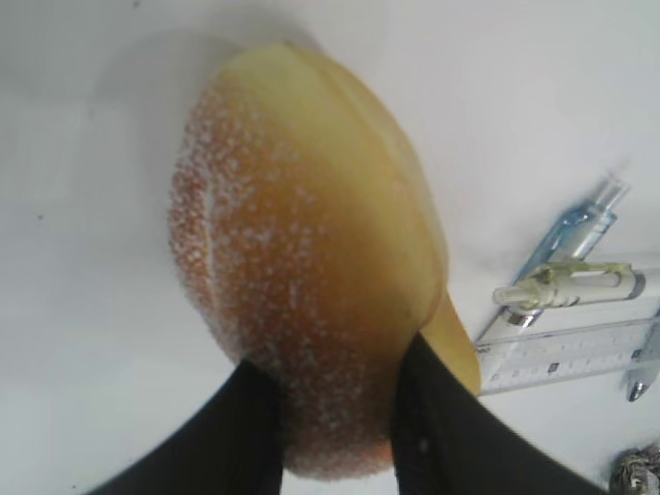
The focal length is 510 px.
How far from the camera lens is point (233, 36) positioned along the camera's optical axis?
11.4 cm

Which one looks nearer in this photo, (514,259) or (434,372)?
(434,372)

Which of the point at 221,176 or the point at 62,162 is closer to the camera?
the point at 221,176

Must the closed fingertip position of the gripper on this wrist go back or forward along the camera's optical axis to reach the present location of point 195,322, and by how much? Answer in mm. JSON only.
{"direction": "forward", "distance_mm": 28}

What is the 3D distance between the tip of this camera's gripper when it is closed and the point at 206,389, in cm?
6.3

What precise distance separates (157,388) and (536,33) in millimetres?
152

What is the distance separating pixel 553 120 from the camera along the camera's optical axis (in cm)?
16.1

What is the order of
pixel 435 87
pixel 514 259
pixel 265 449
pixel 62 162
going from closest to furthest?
1. pixel 265 449
2. pixel 62 162
3. pixel 435 87
4. pixel 514 259

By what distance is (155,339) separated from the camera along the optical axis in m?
0.146

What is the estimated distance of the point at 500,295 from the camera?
176mm

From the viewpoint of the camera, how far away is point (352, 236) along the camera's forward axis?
3.49 inches

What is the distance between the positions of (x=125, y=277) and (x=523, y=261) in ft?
0.451

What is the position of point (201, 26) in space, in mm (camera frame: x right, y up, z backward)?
(-28, 44, -110)

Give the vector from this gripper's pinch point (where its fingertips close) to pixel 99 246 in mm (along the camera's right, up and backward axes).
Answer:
(-60, 28, -6)

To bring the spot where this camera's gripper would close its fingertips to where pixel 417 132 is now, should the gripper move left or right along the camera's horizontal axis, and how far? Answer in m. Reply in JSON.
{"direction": "right", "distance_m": 0.022}

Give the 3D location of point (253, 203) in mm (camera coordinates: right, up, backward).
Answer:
(-14, 5, -90)

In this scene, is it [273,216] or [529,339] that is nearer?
[273,216]

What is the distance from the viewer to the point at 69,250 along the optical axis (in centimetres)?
12.4

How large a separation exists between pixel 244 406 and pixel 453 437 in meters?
0.033

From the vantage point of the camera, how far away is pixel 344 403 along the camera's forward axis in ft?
0.314

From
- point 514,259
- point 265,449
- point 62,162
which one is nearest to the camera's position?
point 265,449

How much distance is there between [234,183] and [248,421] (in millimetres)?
41

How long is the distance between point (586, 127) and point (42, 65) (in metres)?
0.156

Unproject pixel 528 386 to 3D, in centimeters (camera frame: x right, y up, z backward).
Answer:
(8.3, -6.5, -21.5)

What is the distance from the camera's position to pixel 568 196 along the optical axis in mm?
181

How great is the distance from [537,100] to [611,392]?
0.188 metres

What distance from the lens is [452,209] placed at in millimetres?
164
